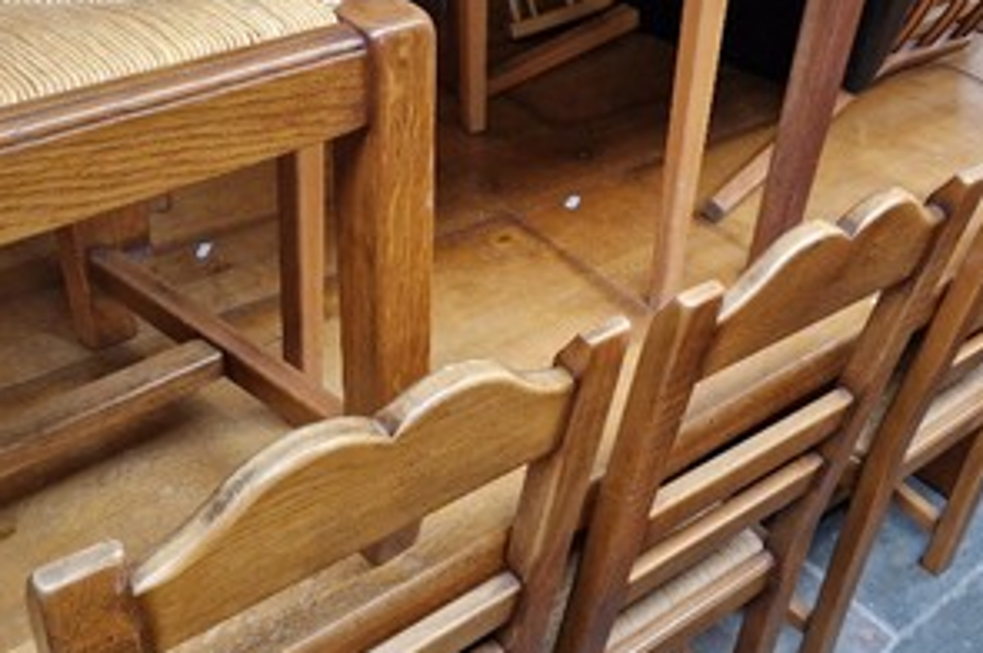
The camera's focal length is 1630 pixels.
- Between the chair back rest at (311, 638) and the chair leg at (388, 221), how far is it? In mm, please.
- I'd say 300mm.
